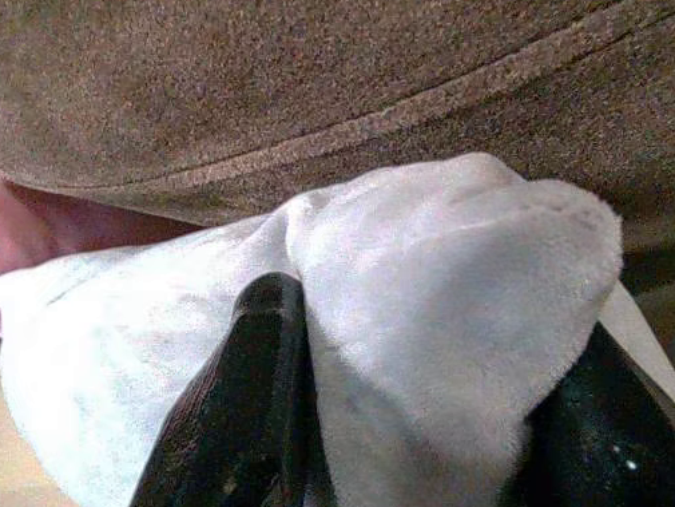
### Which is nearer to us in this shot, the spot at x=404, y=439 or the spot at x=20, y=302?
spot at x=404, y=439

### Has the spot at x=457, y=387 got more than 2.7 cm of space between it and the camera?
yes

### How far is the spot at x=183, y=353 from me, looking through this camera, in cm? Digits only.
12.7

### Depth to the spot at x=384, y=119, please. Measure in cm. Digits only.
11.2

